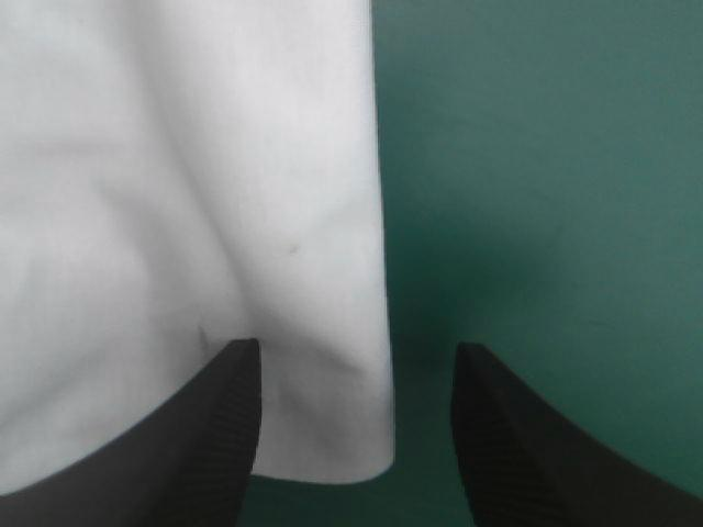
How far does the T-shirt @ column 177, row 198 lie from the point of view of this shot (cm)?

It's 12.5 cm away.

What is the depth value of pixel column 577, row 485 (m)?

The depth is 0.069 m.

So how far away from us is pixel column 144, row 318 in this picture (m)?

It's 0.133 m away.

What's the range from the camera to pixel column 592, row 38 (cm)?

It's roughly 12.1 cm from the lens.

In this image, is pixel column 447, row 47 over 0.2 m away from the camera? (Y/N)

N

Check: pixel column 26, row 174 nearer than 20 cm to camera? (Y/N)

Y

